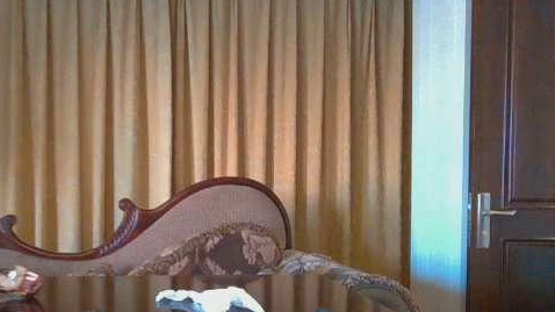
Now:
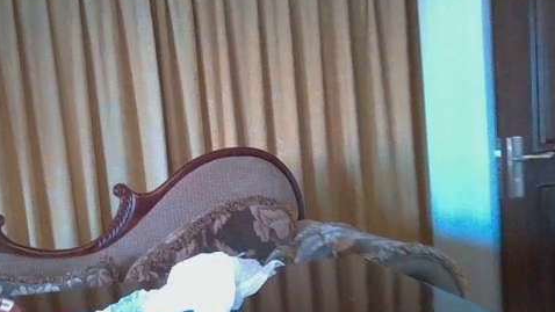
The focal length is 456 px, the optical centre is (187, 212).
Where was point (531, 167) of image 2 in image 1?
[496, 222]
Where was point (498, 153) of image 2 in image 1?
[469, 207]
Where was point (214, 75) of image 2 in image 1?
[222, 110]
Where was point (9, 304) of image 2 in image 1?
[34, 276]
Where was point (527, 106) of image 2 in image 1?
[497, 167]
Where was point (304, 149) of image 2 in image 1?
[299, 184]
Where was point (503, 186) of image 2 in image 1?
[471, 236]
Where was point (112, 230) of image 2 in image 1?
[113, 240]
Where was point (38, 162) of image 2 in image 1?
[52, 172]
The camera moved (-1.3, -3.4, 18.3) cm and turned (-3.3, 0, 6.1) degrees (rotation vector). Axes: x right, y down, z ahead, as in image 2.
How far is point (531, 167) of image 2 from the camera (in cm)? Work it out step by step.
Same point in image 1: (496, 222)
Lens distortion: small
With the camera's turn undone = (496, 222) rotated by (3.3, 0, -6.1) degrees = (495, 163)
Shift in x = 495 - 531 = -36 px
Pixels from centre = 495 - 187 = 308 px
Depth = (focal length · move right - pixels from centre · move ahead) / shift = (456 · (-1.3) - 308 · 18.3) / (-36) = (-592.8 - 5636.4) / (-36) = -6229.2 / (-36) = 173.0 cm
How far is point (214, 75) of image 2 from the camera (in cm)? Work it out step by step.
Same point in image 1: (222, 110)
Lens distortion: small
With the camera's turn undone = (222, 110) rotated by (3.3, 0, -6.1) degrees = (210, 79)
Shift in x = 210 - 214 = -4 px, too small to triangulate
Depth by eye ≈ 258.3 cm
